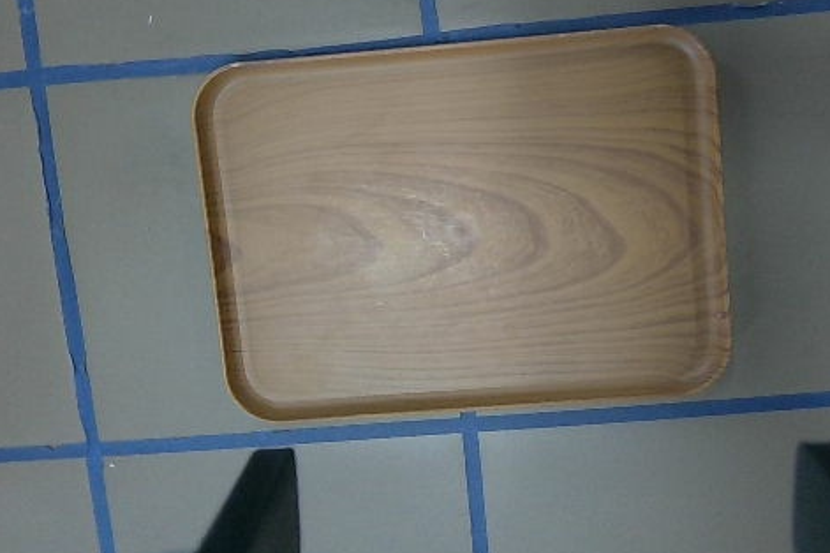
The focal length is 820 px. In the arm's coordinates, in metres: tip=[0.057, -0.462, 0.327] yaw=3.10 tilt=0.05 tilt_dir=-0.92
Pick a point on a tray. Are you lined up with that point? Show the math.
Tray: pixel (464, 226)
Going straight down, the gripper lands at: (521, 227)
Offset right in the image ≈ -0.035 m
Offset up in the image ≈ 0.002 m
Image right, in the arm's axes = (cos(yaw), sin(yaw)) = (cos(3.10), sin(3.10)) = (-0.999, 0.042)
Image up, in the arm's axes = (-sin(yaw), cos(yaw)) = (-0.042, -0.999)
Move = offset right × image right + offset up × image up = -0.035 × (-0.999, 0.042) + 0.002 × (-0.042, -0.999) = (0.035, -0.003) m
Target = tip + move = (0.057, -0.462) + (0.035, -0.003) = (0.092, -0.465) m
Distance to move = √(0.035² + (-0.003)²) = 0.035 m
Lined up (within 0.02 m)? 0.035 ≥ 0.02, so no
